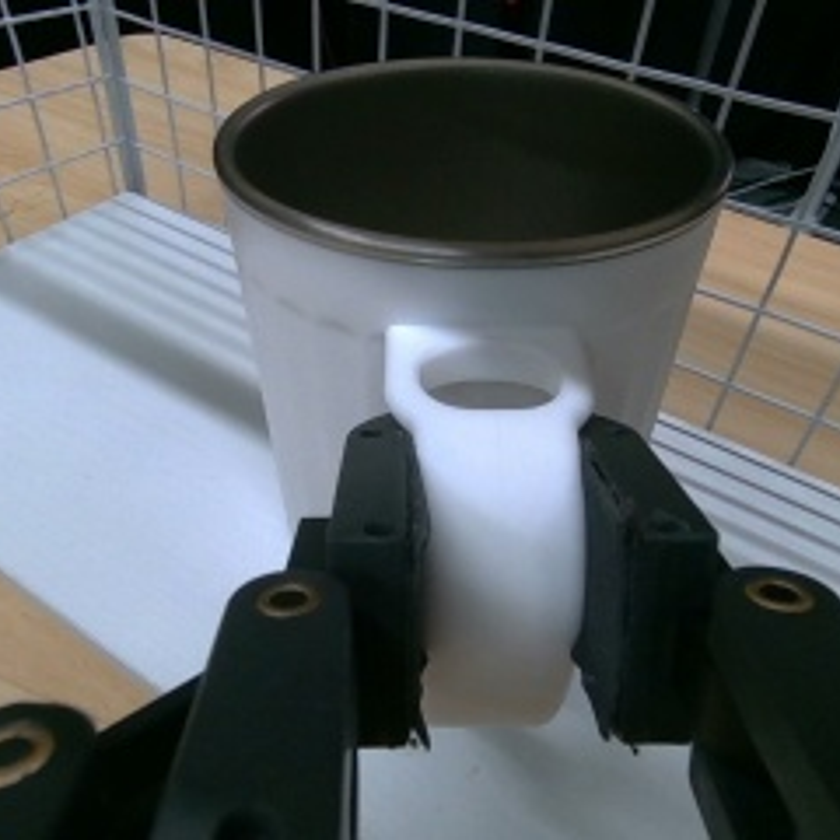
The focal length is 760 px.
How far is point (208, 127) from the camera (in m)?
0.401
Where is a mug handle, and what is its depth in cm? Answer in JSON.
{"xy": [498, 603], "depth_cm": 8.2}
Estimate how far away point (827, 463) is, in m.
0.239
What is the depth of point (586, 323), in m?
0.102
